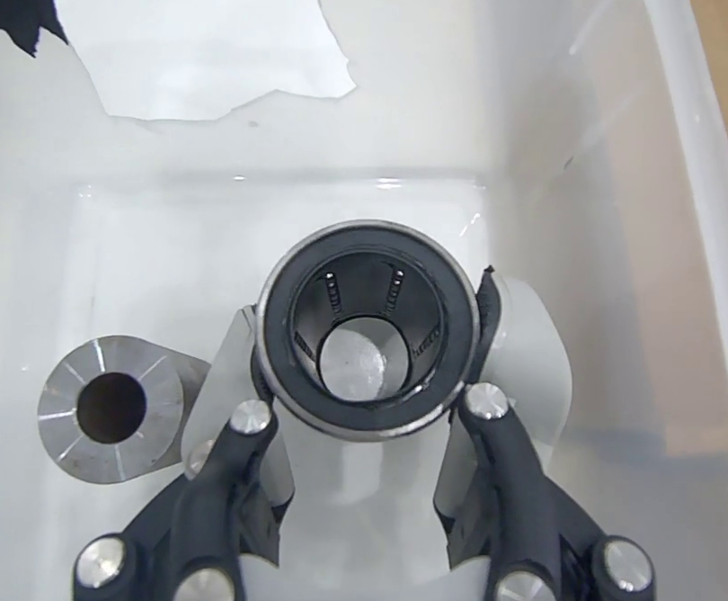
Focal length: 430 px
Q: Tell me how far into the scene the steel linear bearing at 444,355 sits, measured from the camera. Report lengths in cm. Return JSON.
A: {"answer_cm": 9.9}
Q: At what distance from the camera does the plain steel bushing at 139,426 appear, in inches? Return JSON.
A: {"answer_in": 4.4}
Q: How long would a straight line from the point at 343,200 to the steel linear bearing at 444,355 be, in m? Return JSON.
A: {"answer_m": 0.103}
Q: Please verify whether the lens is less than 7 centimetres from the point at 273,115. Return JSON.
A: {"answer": false}
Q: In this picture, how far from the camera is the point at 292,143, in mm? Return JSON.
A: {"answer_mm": 163}
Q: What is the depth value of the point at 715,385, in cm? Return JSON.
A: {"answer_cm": 7.4}
